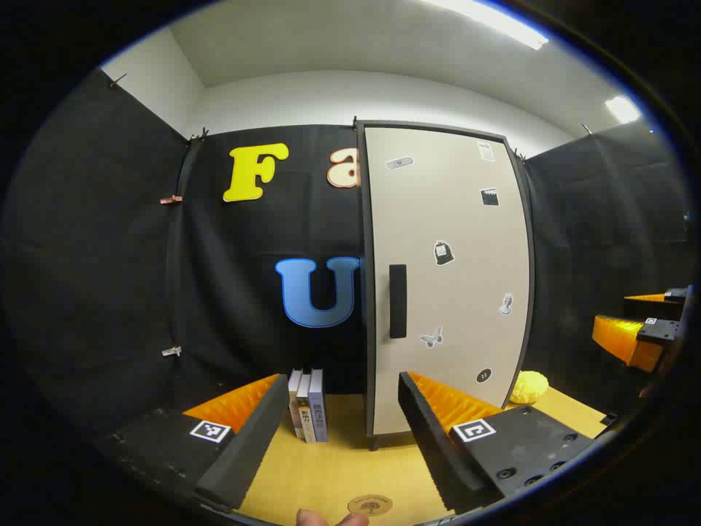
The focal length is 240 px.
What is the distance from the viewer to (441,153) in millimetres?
445

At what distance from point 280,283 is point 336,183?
1.740ft

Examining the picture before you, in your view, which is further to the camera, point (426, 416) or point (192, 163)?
point (192, 163)

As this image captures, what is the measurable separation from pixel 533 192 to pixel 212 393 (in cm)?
218.2

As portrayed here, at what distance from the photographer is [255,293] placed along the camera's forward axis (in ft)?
2.88

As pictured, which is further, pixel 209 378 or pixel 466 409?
pixel 209 378

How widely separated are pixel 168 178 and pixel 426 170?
1033mm

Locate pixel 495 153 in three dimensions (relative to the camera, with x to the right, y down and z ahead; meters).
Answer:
(0.367, -0.313, 0.443)

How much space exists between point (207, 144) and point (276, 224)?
2.141ft

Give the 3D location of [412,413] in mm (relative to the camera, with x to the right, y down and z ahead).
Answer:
(36, 96, 102)

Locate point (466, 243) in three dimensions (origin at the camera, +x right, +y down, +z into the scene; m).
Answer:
(0.238, -0.045, 0.435)

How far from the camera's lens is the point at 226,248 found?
34.23 inches

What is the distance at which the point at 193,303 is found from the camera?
819 mm

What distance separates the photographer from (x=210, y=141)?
0.87m

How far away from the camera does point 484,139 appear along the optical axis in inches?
17.66

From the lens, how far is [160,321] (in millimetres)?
679

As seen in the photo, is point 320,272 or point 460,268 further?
point 320,272

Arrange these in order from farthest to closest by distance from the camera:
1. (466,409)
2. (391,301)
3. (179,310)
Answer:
(179,310) > (391,301) > (466,409)

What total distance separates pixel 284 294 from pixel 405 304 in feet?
1.98

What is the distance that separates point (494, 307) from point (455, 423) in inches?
17.40

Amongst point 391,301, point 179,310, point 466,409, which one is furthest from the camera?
point 179,310

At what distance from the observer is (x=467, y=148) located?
0.45 meters

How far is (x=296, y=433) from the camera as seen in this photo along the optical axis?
1.838 feet
